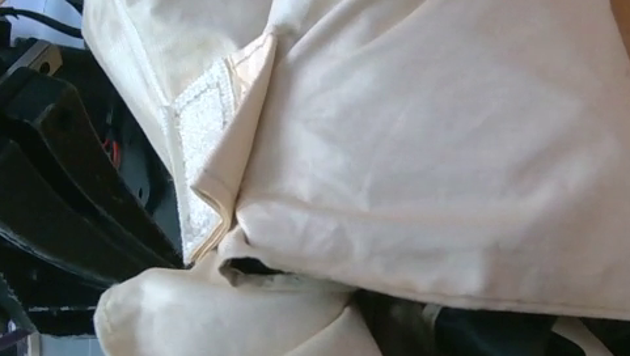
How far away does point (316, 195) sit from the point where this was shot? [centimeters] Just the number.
9.1

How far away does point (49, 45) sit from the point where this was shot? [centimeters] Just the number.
20.5

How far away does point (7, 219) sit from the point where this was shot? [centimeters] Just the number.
17.2

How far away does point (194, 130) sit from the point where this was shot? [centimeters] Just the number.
11.8

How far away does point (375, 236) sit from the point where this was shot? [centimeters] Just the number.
8.2

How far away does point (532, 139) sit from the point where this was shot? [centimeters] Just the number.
8.2

